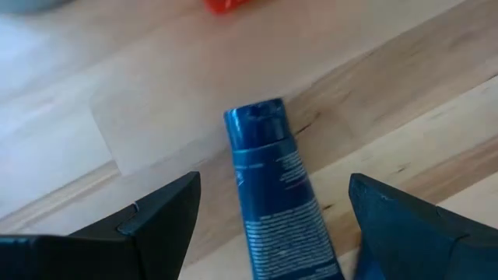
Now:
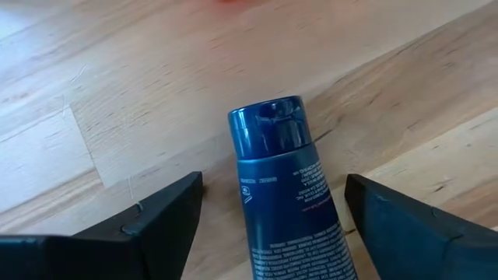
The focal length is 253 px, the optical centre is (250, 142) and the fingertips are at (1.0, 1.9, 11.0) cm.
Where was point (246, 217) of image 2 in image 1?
[240, 197]
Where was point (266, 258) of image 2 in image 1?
[257, 228]
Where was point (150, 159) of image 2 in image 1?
[161, 151]
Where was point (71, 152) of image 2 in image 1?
[93, 147]
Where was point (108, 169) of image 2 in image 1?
[125, 160]
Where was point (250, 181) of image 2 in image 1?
[243, 167]
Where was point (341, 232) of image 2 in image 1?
[317, 206]
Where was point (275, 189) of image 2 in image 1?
[262, 173]
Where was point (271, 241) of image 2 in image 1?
[260, 214]
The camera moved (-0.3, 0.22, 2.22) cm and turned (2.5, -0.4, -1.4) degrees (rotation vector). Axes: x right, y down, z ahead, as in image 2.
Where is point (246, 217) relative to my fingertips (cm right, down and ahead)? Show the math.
Same point in image 1: (240, 197)
Lens distortion: small
With the camera's turn undone = (240, 197) rotated by (-2.5, 0.4, 1.4) degrees = (240, 208)
Parallax in y = 208 − 217 = -9 px, too small to triangulate
Estimated depth ≈ 9.5 cm
Right of the camera = (x − centre x) × depth ÷ focal length = (246 − 250) × 9.5 ÷ 253 = -0.2 cm
Down from the camera = (y − centre y) × depth ÷ focal length = (217 − 142) × 9.5 ÷ 253 = 2.8 cm
From the fingertips = (right, down, depth) − fingertips = (-0.2, 2.8, 9.5) − (1.0, 1.9, 11.0) = (-1.2, 0.9, -1.5) cm
Is that point where the fingertips would close? yes
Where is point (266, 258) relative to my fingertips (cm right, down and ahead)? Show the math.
Same point in image 1: (257, 228)
Lens distortion: small
With the camera's turn undone = (257, 228) rotated by (-2.5, 0.4, 1.4) degrees = (257, 241)
Parallax in y = 241 − 258 = -17 px
Pixels from centre = 241 − 142 = 99 px
Depth = (focal length × move down − pixels from centre × move ahead) ÷ parallax = (253 × 0.22 − 99 × 2.22) ÷ (-17) = (55.66 − 219.78) ÷ (-17) = -164.12 ÷ (-17) = 9.7 cm
Right of the camera = (x − centre x) × depth ÷ focal length = (266 − 250) × 9.7 ÷ 253 = 0.6 cm
Down from the camera = (y − centre y) × depth ÷ focal length = (258 − 142) × 9.7 ÷ 253 = 4.4 cm
From the fingertips = (right, down, depth) − fingertips = (0.6, 4.4, 9.7) − (1.0, 1.9, 11.0) = (-0.4, 2.5, -1.3) cm
Is that point where the fingertips would close? no
